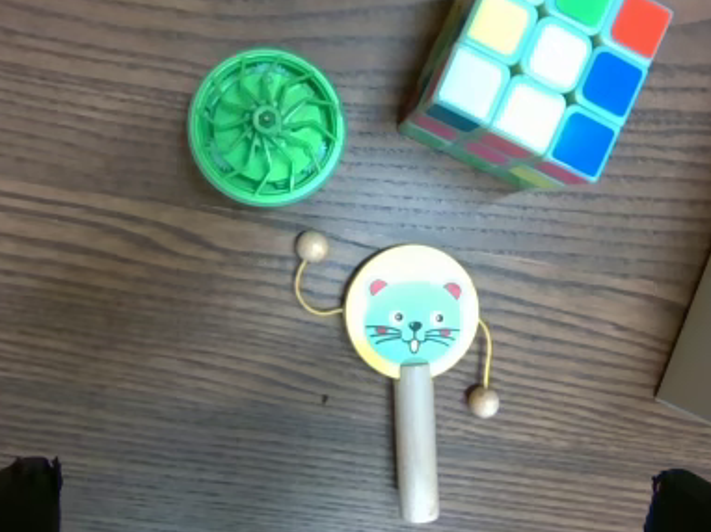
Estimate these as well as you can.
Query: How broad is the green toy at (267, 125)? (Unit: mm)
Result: 51 mm
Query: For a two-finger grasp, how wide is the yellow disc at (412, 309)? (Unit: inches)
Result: 1.9 in
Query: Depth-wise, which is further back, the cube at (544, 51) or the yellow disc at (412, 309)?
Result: The yellow disc
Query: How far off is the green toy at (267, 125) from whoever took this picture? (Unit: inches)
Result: 7.7 in
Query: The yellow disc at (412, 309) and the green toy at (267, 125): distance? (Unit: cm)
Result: 8.3 cm
